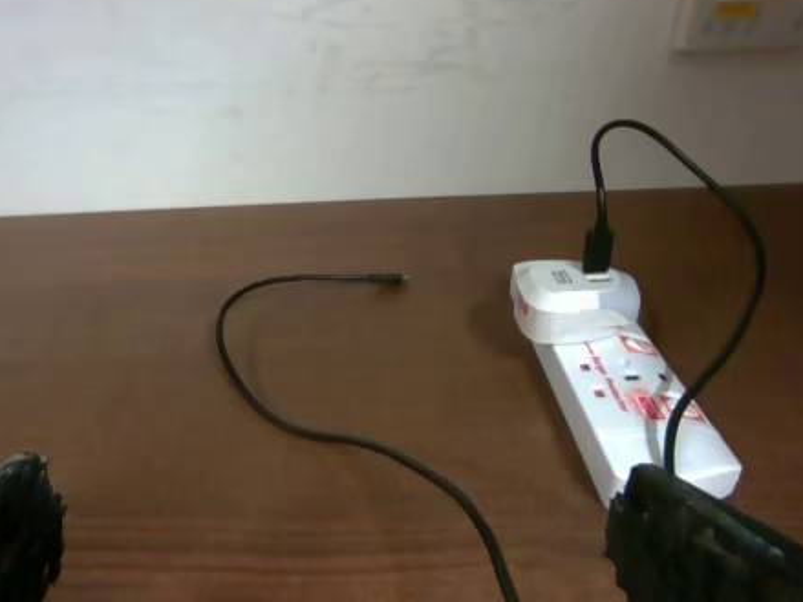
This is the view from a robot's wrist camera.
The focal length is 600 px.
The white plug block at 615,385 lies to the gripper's right.
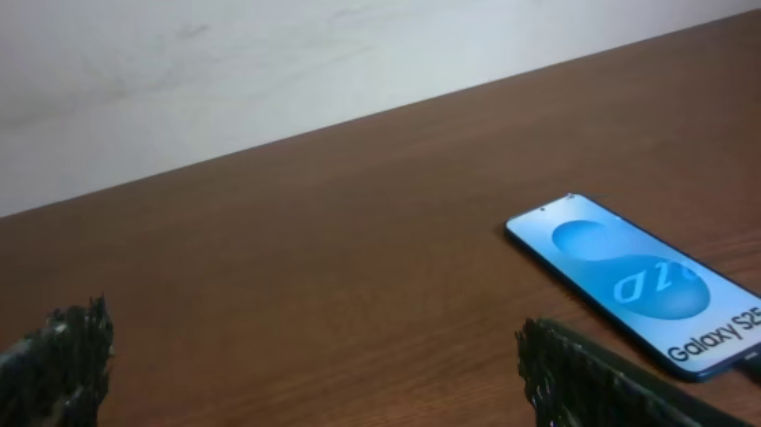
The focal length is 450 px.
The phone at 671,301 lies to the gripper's right.
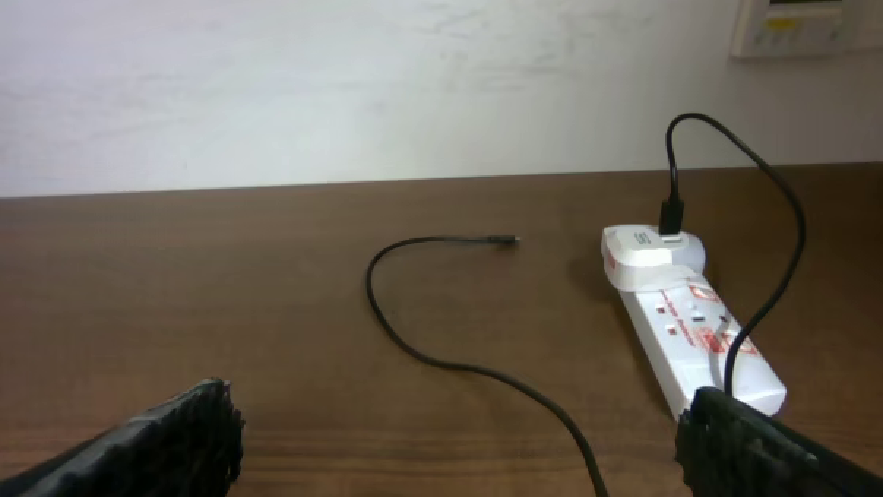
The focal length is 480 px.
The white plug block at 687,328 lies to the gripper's right.
